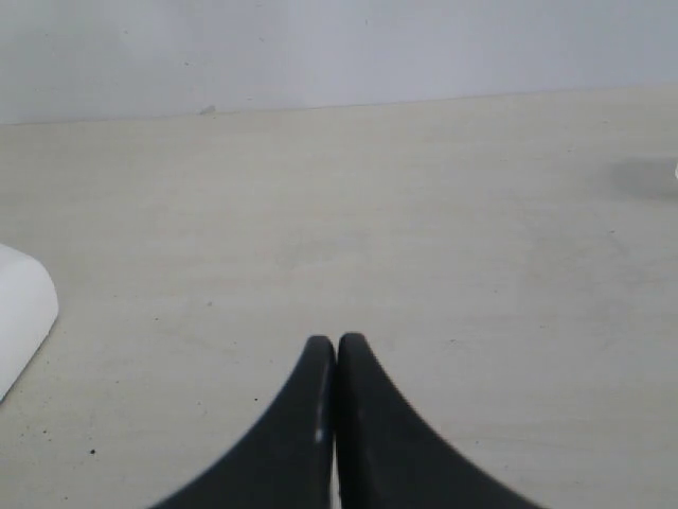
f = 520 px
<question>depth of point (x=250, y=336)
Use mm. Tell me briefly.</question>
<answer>Its depth is about 371mm.</answer>
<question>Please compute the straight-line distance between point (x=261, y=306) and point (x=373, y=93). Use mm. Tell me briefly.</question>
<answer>Around 383mm.</answer>
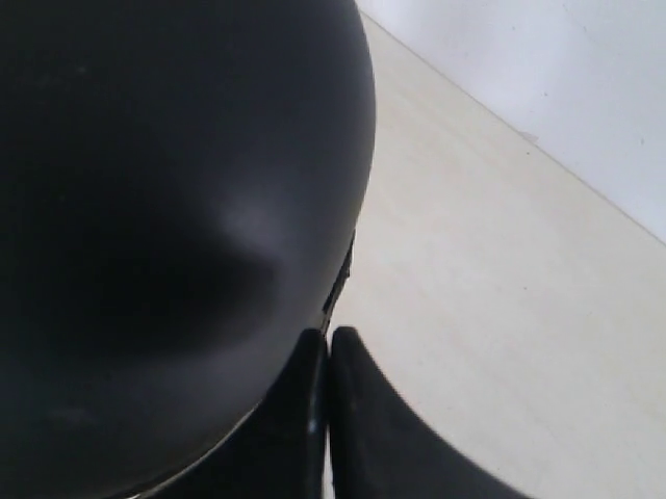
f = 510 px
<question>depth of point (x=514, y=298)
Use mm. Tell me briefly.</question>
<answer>Its depth is about 519mm.</answer>
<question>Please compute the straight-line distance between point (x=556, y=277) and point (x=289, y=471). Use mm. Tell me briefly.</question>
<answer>Around 526mm.</answer>
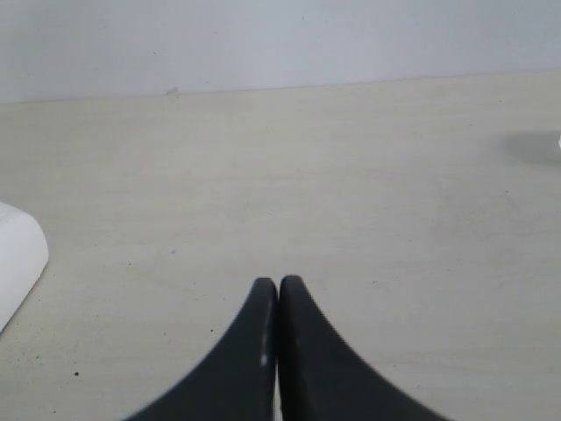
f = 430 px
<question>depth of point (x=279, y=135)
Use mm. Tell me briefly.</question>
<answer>Its depth is about 569mm.</answer>
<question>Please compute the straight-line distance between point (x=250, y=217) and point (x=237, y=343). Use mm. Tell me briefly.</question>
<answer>Around 353mm.</answer>
